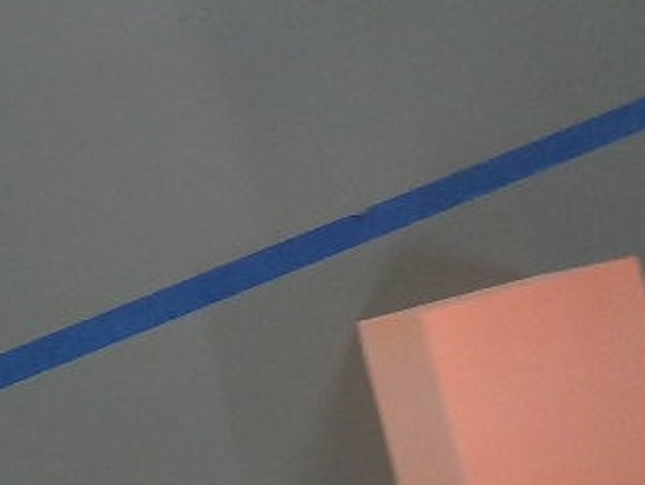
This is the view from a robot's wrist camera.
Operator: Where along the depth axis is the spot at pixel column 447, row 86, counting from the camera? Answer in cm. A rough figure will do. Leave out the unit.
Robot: 33
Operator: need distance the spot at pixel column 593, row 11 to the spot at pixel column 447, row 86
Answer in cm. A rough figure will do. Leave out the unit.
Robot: 6
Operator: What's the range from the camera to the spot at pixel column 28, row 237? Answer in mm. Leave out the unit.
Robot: 291
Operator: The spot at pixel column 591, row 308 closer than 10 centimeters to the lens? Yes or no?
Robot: No
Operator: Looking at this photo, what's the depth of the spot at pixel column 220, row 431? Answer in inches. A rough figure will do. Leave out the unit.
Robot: 12
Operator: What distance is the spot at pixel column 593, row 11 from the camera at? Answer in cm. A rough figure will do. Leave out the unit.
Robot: 34
